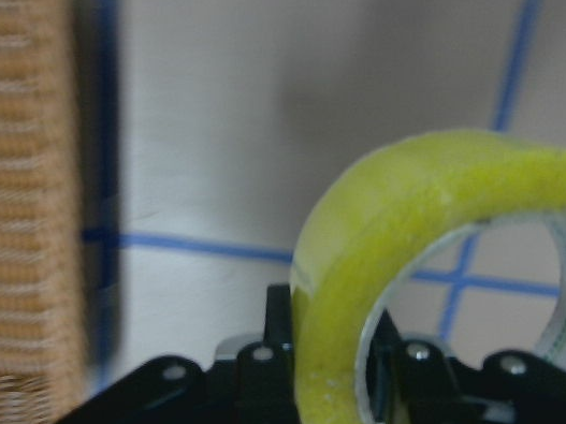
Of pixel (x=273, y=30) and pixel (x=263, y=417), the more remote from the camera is pixel (x=273, y=30).
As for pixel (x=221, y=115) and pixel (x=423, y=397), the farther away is pixel (x=221, y=115).
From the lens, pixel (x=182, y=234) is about 0.331 m away.
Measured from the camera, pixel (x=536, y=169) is 0.107 m away.
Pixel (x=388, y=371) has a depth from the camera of 0.125 m.
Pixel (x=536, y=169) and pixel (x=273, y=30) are 0.214 m apart.
